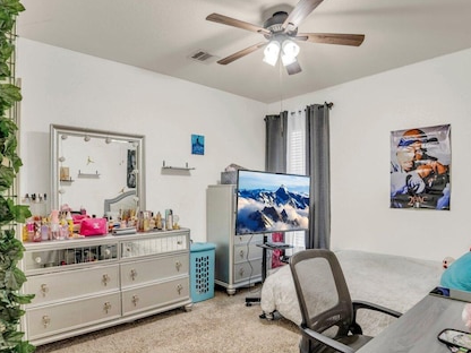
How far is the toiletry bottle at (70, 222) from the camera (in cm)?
272.5
